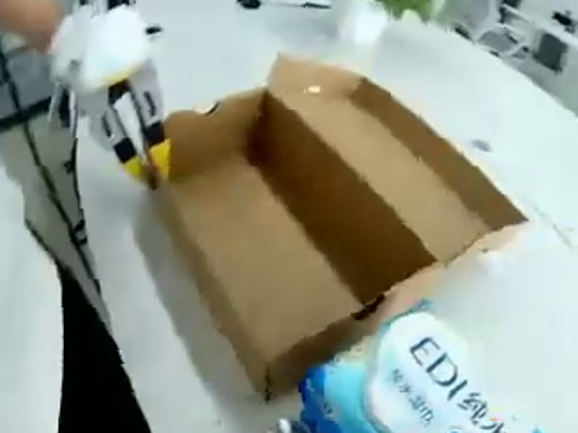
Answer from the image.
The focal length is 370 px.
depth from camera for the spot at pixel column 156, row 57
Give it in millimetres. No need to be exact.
712 millimeters
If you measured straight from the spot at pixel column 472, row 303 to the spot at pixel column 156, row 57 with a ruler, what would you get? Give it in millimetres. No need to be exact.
735 millimeters
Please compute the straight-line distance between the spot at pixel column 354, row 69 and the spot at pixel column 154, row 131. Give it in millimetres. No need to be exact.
504 millimeters
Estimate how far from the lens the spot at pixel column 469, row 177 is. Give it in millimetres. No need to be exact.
393 millimeters
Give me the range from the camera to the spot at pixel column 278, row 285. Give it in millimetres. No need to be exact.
347 millimeters
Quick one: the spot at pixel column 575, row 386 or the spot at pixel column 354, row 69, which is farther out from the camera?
the spot at pixel column 354, row 69
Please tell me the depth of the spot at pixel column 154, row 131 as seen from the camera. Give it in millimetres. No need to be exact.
350 millimeters
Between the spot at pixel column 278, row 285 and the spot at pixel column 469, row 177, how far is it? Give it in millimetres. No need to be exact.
248 millimeters
